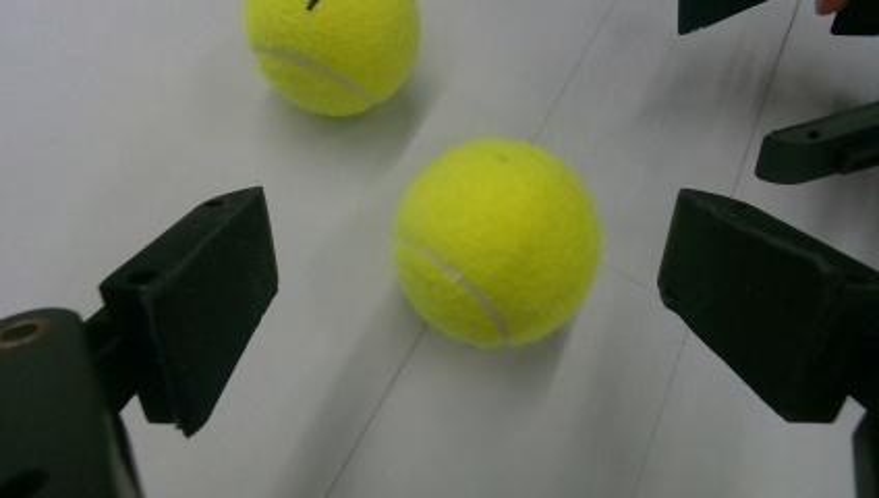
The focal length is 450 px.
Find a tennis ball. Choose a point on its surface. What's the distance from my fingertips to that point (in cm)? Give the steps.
Where the fingertips would meet: at (459, 229), depth ≈ 10.8 cm
Tennis ball: at (496, 227), depth ≈ 11.9 cm
Ahead = object depth - fingertip depth = 11.9 - 10.8 = 1.1 cm
Right of the fingertips ≈ 1.0 cm
Down from the fingertips ≈ -0.1 cm
Total distance = √(ahead² + right² + down²) = √(1.1² + 1.0² + (-0.1)²) = 1.5 cm
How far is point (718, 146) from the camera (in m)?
0.220
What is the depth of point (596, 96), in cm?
22.4
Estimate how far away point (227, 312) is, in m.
0.079
